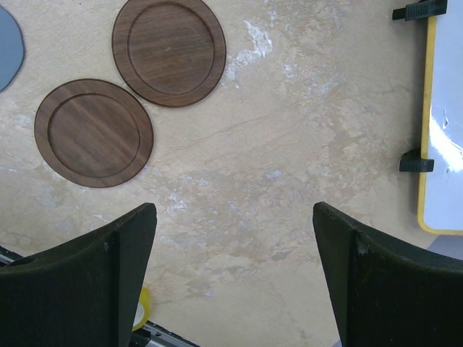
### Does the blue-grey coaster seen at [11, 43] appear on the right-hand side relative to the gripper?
no

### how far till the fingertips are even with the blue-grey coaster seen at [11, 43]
12.3 centimetres

